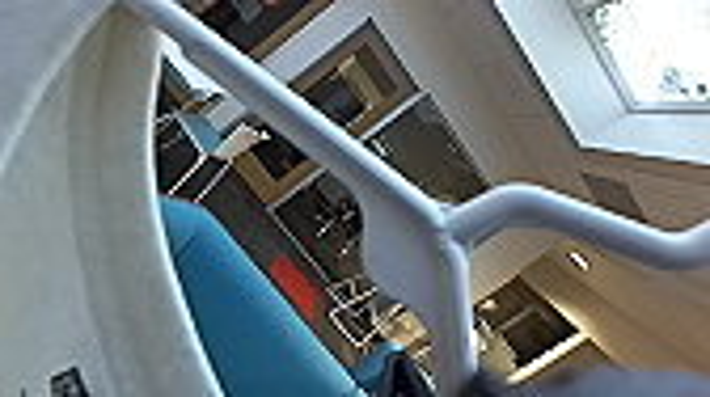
Find the depth of the point at [547, 268]. [metres] A rough figure will do. Format: JSON Answer: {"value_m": 4.5}
I want the depth gap: how far behind the point at [230, 335] is the point at [500, 154]? [metres] A rough figure will do. Format: JSON Answer: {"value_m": 3.0}
Which of these is closer to the viewer: the point at [285, 352] or the point at [572, 306]? Format: JSON Answer: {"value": "point at [285, 352]"}
From this vantage point, how far off is the point at [707, 352]? [metres] A rough figure will do. Format: JSON Answer: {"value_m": 3.2}
